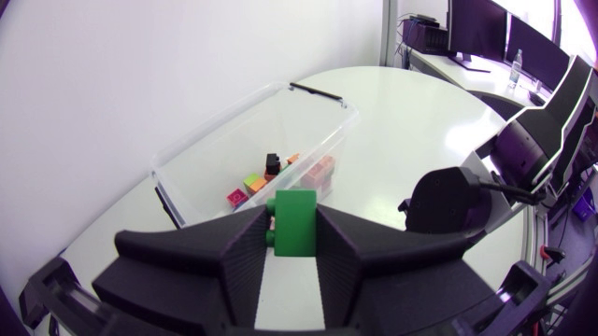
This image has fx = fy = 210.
* **distance point x=211, y=51 to the green brick @ x=298, y=222:** 0.57 m
* **distance point x=300, y=262 to point x=174, y=109:** 0.48 m
* **distance point x=334, y=75 to point x=135, y=51:** 0.73 m
